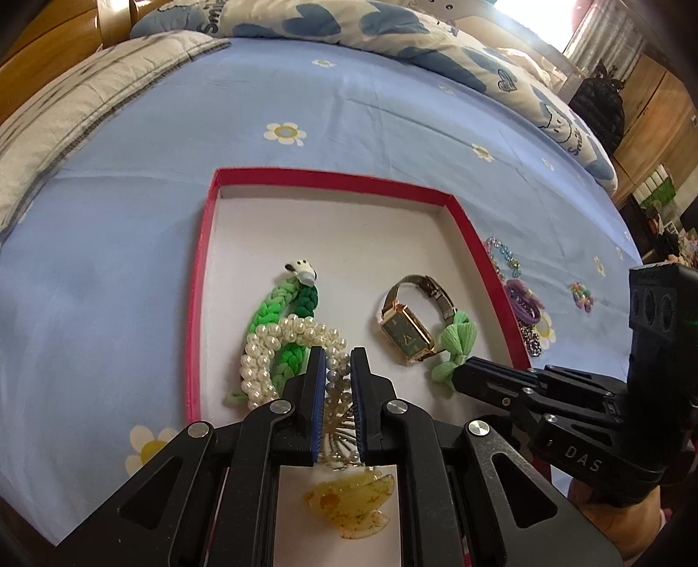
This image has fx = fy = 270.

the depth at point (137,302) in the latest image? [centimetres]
13.7
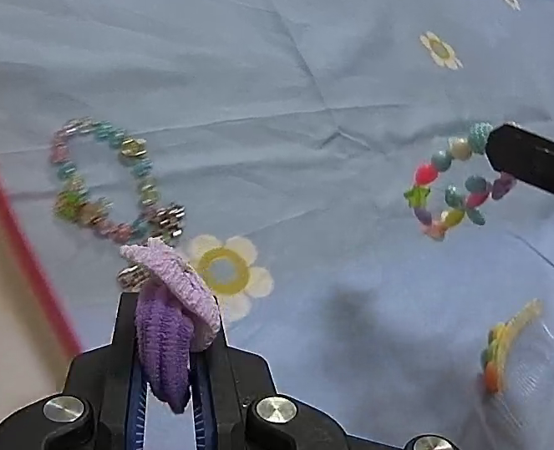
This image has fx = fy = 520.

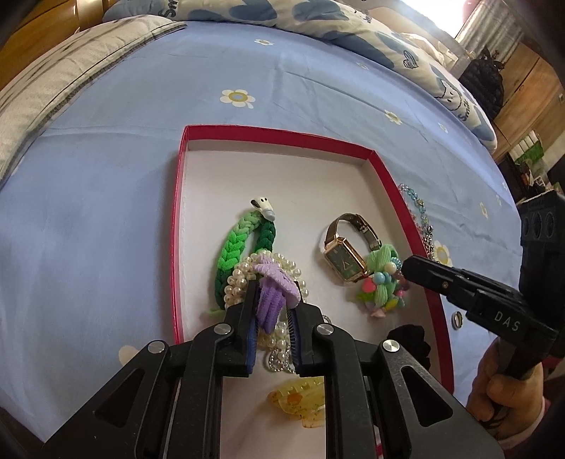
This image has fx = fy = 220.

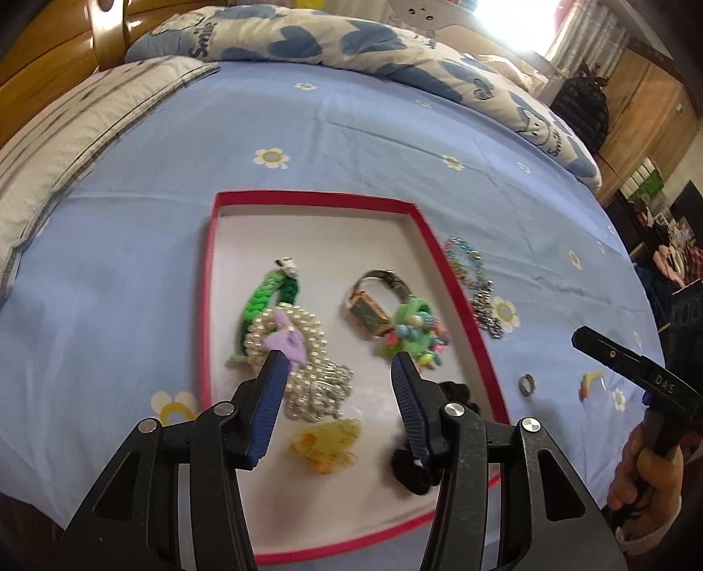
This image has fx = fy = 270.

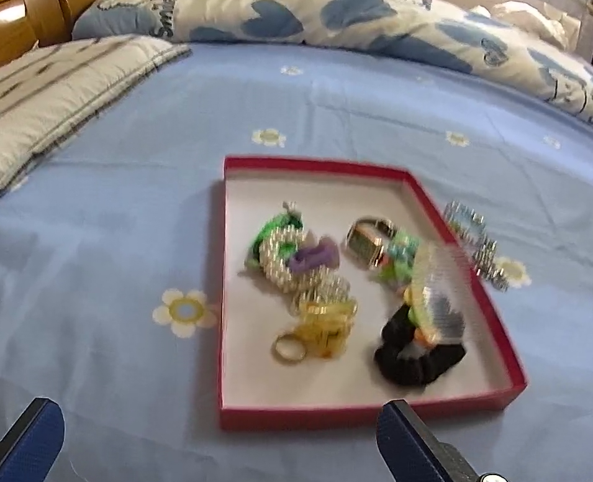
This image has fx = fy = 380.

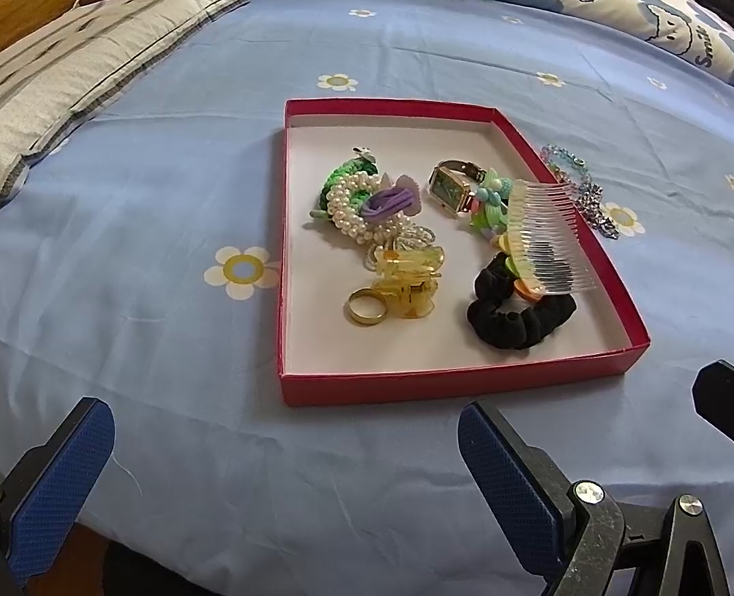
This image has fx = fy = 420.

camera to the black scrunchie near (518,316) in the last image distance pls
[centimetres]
22.2
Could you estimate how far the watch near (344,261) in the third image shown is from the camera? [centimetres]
15.9
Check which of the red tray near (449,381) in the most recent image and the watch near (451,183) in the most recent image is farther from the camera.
watch
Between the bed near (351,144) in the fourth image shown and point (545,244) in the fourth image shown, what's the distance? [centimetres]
38.0
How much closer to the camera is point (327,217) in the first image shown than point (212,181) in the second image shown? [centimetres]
7.2
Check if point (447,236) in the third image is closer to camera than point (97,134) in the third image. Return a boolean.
false
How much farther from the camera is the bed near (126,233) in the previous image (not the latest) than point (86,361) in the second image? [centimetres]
23.6
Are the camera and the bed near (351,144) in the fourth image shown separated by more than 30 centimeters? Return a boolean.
true
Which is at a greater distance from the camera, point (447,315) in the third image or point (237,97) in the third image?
point (237,97) in the third image
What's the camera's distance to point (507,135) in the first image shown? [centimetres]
46.7
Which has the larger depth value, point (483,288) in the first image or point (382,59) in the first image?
point (382,59) in the first image
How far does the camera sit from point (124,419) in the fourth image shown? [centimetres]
12.7
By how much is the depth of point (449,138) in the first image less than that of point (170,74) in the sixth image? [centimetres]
10.9
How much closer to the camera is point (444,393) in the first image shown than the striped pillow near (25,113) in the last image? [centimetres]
15.5
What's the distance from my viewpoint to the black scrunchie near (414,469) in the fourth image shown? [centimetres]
14.5
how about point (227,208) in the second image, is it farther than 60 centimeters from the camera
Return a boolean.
false
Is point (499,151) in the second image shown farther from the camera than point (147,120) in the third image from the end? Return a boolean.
false
